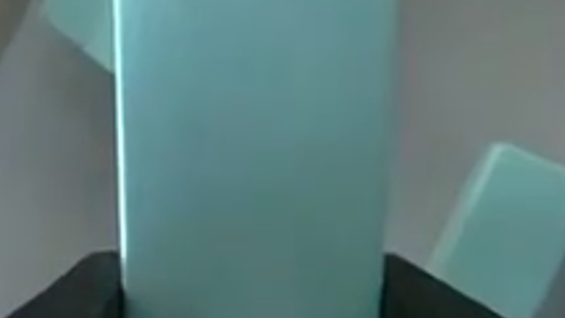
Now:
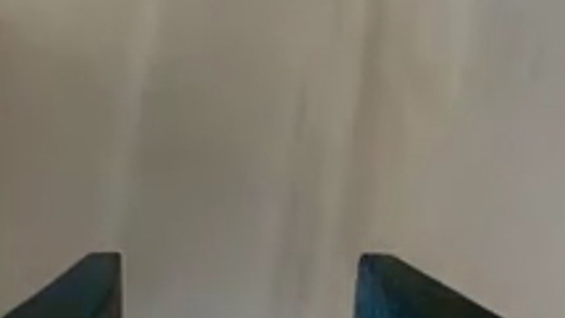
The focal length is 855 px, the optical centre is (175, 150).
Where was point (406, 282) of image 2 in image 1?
on the gripper
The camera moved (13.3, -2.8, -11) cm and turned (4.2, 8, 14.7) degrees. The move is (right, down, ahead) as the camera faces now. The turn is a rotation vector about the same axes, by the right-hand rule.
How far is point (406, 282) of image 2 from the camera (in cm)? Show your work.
In image 1: it moves with the camera, so can't triangulate
Depth ≈ 9.6 cm
